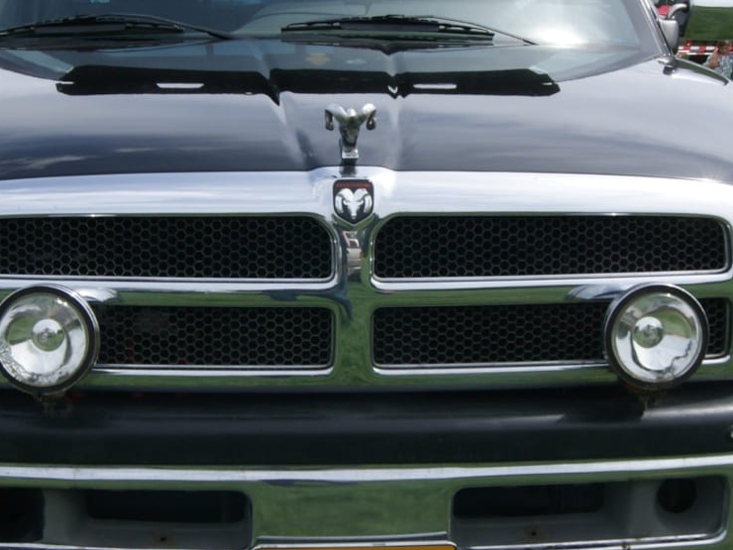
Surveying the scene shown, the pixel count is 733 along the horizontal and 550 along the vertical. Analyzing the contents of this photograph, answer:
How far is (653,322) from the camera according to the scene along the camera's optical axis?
214cm

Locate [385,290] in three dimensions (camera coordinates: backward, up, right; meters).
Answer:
(-2.10, -0.03, 0.03)

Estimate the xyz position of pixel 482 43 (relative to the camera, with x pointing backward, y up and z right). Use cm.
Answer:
(-301, 58, 29)

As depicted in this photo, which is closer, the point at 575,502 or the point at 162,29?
the point at 575,502

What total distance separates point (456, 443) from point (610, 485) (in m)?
0.36

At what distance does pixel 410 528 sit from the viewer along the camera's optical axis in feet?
6.92

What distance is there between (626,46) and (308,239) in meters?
1.43

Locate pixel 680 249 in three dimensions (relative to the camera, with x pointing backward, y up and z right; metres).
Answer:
(-2.21, 0.05, 0.57)

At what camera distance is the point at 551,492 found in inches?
91.9

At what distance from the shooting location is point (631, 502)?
2246mm

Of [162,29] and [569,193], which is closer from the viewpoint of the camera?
[569,193]

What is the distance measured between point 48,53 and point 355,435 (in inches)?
53.8

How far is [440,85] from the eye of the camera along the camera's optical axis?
252 centimetres

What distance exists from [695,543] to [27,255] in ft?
4.29

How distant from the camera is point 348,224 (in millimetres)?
2065

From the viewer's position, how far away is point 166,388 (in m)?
2.14

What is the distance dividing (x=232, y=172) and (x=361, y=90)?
1.47 feet

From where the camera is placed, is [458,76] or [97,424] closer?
[97,424]

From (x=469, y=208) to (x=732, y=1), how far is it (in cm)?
178

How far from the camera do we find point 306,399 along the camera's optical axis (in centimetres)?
216

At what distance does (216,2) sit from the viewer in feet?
10.2
